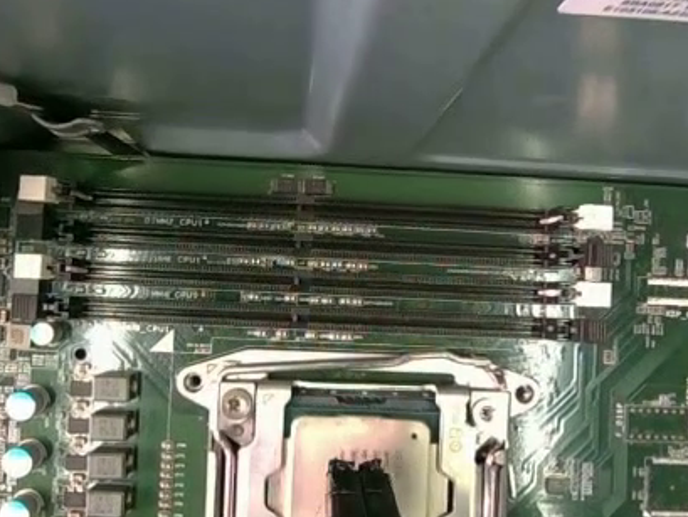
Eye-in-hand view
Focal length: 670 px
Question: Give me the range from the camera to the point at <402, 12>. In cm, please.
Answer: 10 cm

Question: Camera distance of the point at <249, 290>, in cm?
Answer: 19 cm

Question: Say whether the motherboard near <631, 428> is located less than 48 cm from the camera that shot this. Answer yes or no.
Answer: yes

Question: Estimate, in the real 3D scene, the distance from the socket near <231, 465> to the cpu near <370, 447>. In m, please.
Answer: 0.04 m

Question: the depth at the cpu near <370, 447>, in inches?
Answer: 7 in

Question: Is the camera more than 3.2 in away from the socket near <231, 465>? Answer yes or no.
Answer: yes

